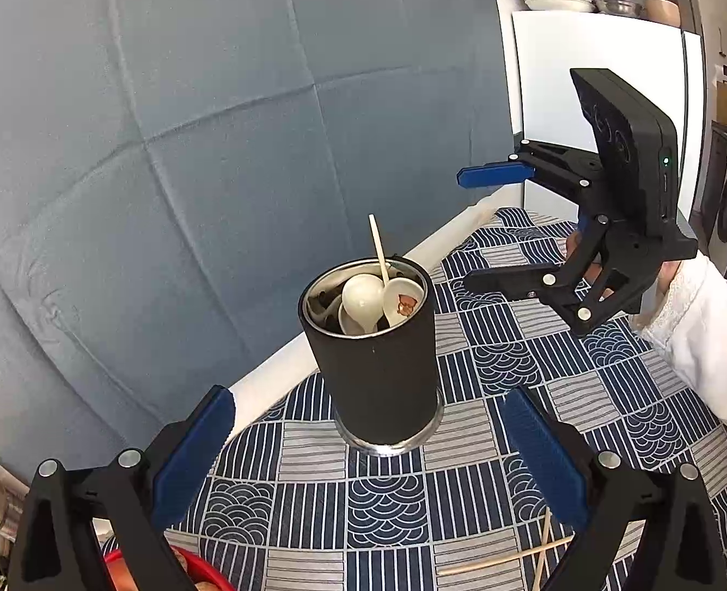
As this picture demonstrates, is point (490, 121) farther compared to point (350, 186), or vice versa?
point (490, 121)

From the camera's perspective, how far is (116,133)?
0.695 ft

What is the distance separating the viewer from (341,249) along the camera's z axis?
1.510ft

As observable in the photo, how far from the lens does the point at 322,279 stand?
11.40 inches

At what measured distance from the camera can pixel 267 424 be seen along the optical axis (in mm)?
356

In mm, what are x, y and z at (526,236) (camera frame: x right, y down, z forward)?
(298, -107, 555)

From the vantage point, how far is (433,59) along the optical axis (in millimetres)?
455

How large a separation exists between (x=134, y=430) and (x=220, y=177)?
1.022ft

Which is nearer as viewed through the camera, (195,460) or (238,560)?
(195,460)

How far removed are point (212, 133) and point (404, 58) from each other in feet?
1.05

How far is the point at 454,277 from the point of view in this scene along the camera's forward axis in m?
0.51

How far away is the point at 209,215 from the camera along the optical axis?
310 millimetres

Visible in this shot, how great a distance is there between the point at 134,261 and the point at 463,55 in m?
0.64

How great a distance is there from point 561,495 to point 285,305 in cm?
39.6

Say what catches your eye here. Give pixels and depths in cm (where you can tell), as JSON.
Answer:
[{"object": "white fridge", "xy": [630, 53]}, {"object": "wooden chopstick", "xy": [380, 250], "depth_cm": 28.8}, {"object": "grey-blue cloth backdrop", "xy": [206, 131], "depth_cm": 27.4}, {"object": "black cylindrical utensil holder", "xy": [380, 365], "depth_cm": 23.5}]

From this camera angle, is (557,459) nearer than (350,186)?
Yes

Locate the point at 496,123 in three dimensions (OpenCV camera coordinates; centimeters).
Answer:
(30.9, -40.0, 66.2)

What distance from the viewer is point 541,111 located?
70.4 cm
